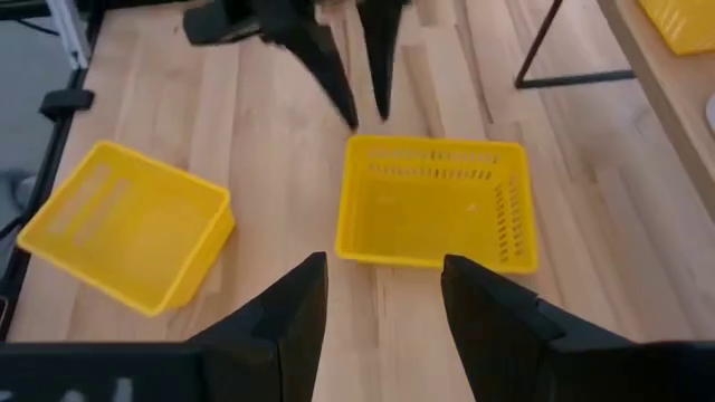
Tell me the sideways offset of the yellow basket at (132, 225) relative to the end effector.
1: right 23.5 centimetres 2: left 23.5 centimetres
2: left 23.5 centimetres

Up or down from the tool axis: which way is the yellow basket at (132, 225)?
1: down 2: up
1: down

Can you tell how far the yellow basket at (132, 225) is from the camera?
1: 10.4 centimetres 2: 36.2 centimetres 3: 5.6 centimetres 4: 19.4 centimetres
2: 36.2 centimetres

